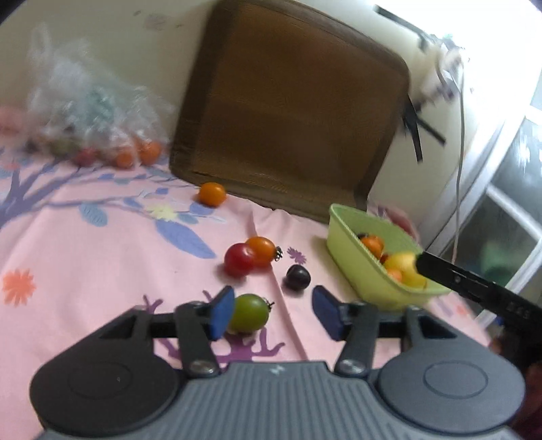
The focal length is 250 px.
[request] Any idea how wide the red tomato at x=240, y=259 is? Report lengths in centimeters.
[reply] About 2.6 cm
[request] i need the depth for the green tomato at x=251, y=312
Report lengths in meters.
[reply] About 0.159 m
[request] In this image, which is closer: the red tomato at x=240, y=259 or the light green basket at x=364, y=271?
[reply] The red tomato
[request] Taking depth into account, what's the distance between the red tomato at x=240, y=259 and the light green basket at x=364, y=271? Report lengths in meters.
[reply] About 0.136 m
